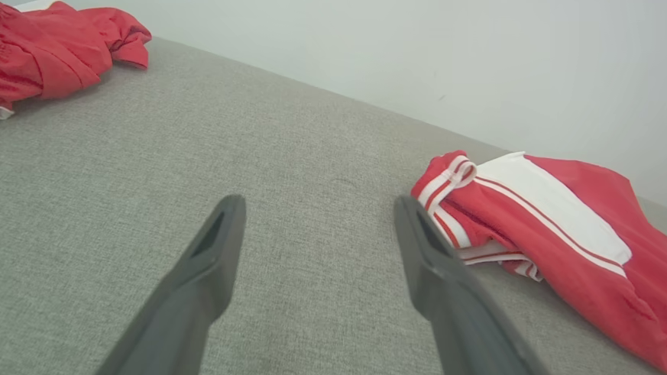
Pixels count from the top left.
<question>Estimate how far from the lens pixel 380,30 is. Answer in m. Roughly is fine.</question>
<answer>0.63m or so.</answer>
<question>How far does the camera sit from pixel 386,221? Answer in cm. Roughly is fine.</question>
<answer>Its depth is about 28cm.</answer>
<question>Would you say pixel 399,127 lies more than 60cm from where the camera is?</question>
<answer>Nope.</answer>
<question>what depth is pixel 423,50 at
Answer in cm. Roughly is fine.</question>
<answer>Estimated at 65cm.</answer>
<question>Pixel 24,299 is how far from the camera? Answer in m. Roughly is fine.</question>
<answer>0.17m from the camera.</answer>
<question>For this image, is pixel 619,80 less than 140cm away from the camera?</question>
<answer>Yep.</answer>
